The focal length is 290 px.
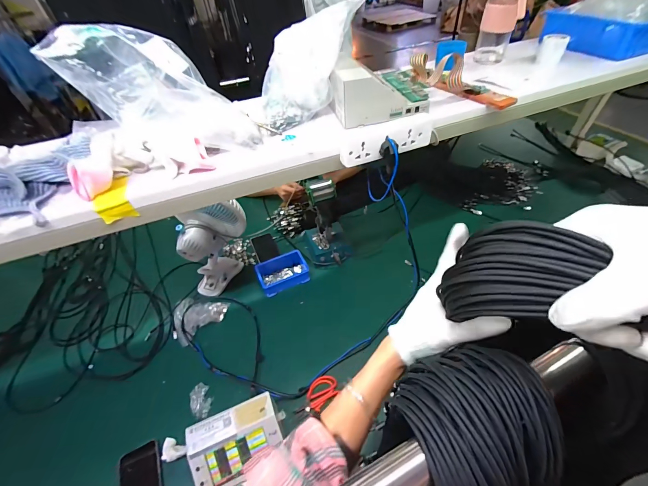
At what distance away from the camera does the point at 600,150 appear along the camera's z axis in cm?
116.3

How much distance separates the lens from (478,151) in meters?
1.29

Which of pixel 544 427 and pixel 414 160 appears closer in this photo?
pixel 544 427

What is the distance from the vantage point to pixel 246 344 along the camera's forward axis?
0.76 metres

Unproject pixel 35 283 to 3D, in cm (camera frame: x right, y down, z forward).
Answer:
(-101.6, 14.4, 102.3)

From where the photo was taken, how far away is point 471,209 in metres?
1.06

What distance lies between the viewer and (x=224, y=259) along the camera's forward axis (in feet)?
3.25

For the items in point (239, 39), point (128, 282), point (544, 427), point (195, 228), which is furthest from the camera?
point (239, 39)

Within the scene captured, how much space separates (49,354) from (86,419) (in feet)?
0.72

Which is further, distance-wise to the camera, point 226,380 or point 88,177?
point 226,380

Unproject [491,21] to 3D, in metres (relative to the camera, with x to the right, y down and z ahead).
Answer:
(0.384, -0.508, 0.668)

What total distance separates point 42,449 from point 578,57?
1541 mm

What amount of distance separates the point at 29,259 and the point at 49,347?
0.43 m

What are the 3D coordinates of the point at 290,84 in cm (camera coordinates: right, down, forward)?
(-6.1, -28.9, 52.8)

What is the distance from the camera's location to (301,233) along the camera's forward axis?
3.425 ft

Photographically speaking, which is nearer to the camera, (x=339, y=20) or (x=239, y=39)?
(x=339, y=20)

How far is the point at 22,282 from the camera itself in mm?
991

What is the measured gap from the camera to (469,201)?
1085 millimetres

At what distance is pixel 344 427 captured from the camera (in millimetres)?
317

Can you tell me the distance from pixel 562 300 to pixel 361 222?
84.1cm

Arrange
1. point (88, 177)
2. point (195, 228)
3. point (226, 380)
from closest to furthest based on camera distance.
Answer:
1. point (88, 177)
2. point (226, 380)
3. point (195, 228)

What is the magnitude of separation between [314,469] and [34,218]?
46.9 centimetres

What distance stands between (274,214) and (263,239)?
129 millimetres
